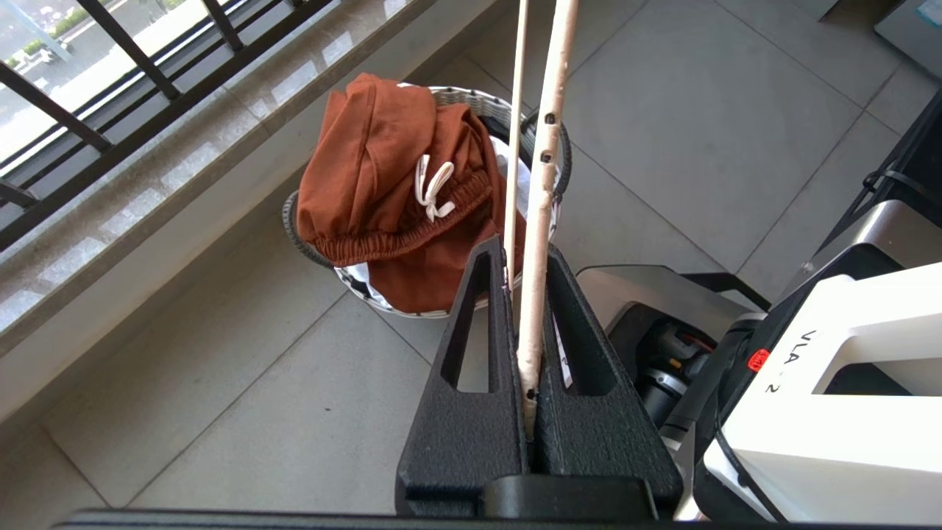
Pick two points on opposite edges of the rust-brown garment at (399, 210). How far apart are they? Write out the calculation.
Real span: about 26.3 cm
Opposite edges: (374, 287), (435, 105)
Span in pixels = sqrt((435 - 374)^2 + (287 - 105)^2) = 192 px
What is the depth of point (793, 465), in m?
0.300
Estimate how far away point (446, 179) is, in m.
0.604
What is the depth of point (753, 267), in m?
1.122
